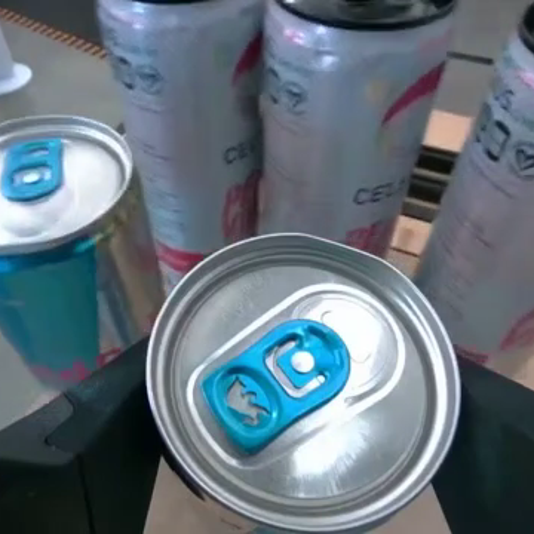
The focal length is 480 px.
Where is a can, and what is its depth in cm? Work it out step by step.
Pixel: (303, 376)
Endpoints: (147, 383), (459, 383)
Size in the image = 459 − 147 = 312 px
Real size ≈ 5.1 cm
Distance = focal length × real size ÷ size in the image = 480 × 5.1 ÷ 312 = 7.8 cm
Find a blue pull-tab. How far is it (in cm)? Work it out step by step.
Pixel: (257, 407)
Endpoints: (219, 422), (339, 337)
Size in the image = √((339 − 219)² + (422 − 337)²) = 147 px
Real size ≈ 2.4 cm
Distance = focal length × real size ÷ size in the image = 480 × 2.4 ÷ 147 = 7.8 cm
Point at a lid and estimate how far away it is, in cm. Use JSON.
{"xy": [20, 190], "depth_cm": 11.7}
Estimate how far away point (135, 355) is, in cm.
9.1
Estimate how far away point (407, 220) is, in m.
0.498
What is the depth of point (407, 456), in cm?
7.4
